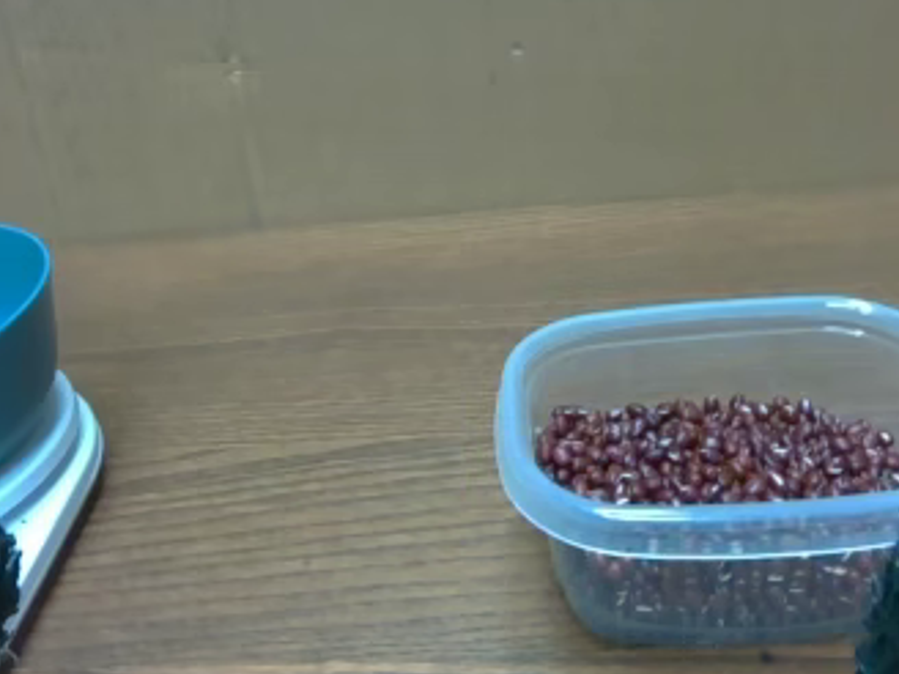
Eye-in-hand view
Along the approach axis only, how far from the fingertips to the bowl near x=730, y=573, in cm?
12.8
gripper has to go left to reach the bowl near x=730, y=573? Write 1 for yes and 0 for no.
0
